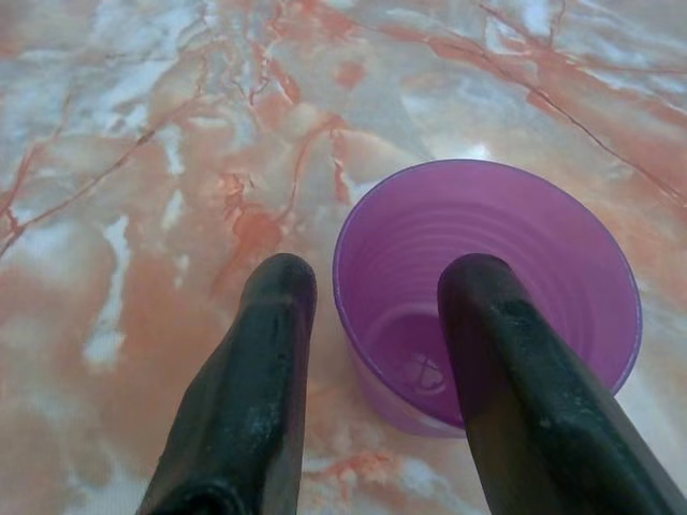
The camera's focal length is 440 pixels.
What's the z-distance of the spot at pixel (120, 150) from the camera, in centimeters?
~23.0 cm

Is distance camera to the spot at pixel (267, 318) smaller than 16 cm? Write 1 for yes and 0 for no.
1

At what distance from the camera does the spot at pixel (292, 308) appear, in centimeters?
~8.0 cm

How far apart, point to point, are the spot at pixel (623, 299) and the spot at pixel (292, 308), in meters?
~0.086 m

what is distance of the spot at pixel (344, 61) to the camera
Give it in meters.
~0.273 m

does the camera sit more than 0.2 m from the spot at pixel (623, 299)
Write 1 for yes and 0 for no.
0

